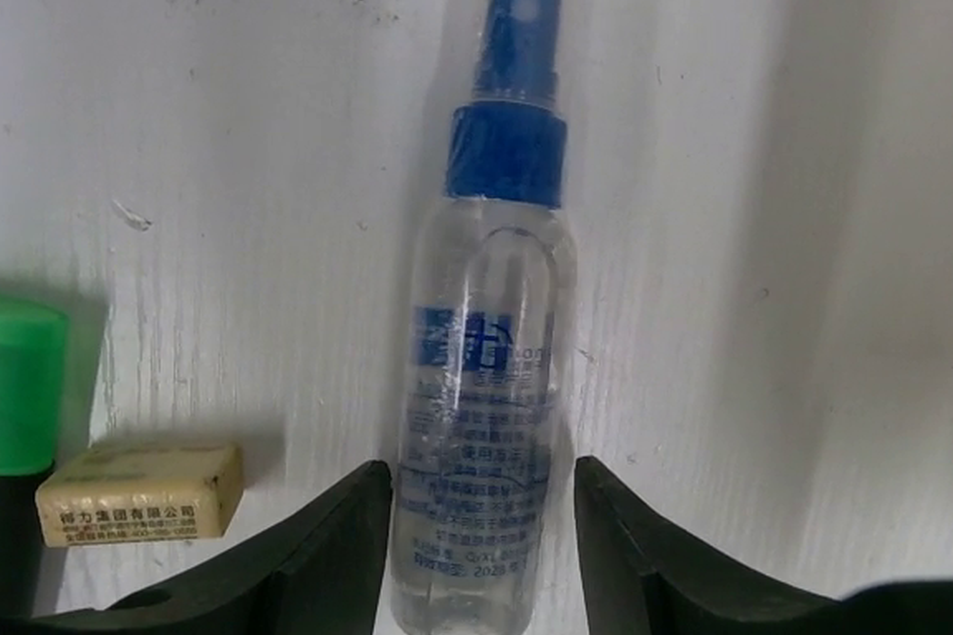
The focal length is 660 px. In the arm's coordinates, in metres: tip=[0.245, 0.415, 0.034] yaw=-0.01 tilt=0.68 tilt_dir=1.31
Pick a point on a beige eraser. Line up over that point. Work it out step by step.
Beige eraser: pixel (138, 491)
Going straight down, the gripper lands at: (481, 472)
Gap right in the image ≈ -0.068 m
Gap up in the image ≈ 0.006 m, after correcting for the viewing angle (in raw pixels, the point is below the landing spot)
Image right, in the arm's axes = (cos(yaw), sin(yaw)) = (cos(-0.01), sin(-0.01)) = (1.000, -0.010)
Image up, in the arm's axes = (-sin(yaw), cos(yaw)) = (0.010, 1.000)
Move = gap right × image right + gap up × image up = -0.068 × (1.000, -0.010) + 0.006 × (0.010, 1.000) = (-0.068, 0.007) m
Goal = tip + move = (0.245, 0.415) + (-0.068, 0.007) = (0.177, 0.422) m
Distance to move = √((-0.068)² + 0.007²) = 0.068 m
Already lined up (within 0.02 m)? 0.068 ≥ 0.02, so no
